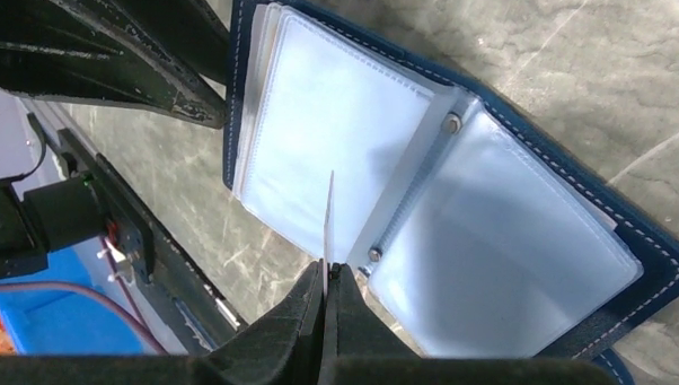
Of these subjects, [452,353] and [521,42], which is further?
[452,353]

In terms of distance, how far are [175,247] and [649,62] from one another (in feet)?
1.196

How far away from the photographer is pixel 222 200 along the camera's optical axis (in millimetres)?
309

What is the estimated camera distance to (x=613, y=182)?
129mm

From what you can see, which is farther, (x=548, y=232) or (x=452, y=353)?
(x=452, y=353)

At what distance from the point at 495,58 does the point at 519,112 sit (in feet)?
0.056

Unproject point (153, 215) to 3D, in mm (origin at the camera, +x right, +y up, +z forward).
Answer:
(-160, -20, 425)

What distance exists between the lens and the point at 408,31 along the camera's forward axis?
163 mm

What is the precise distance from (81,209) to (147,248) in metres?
0.083

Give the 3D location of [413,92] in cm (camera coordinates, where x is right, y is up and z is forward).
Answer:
(2.2, 3.0, 14.7)

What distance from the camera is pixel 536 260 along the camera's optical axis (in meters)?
0.140

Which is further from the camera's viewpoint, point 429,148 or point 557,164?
point 429,148

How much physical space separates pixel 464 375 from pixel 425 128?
125mm

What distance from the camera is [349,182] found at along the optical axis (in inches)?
6.91

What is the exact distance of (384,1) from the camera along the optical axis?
0.167 metres

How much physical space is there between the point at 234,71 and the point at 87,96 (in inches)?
2.07

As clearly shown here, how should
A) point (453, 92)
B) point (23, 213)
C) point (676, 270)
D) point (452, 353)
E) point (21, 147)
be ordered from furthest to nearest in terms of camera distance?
point (21, 147) > point (23, 213) > point (452, 353) > point (453, 92) > point (676, 270)

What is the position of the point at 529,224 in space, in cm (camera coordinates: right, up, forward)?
(5.5, -0.9, 13.9)

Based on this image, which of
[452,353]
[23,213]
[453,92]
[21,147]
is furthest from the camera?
[21,147]

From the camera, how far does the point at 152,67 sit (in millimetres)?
159

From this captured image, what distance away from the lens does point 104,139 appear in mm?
453

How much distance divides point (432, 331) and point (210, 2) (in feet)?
0.614

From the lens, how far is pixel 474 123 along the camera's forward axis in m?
0.144
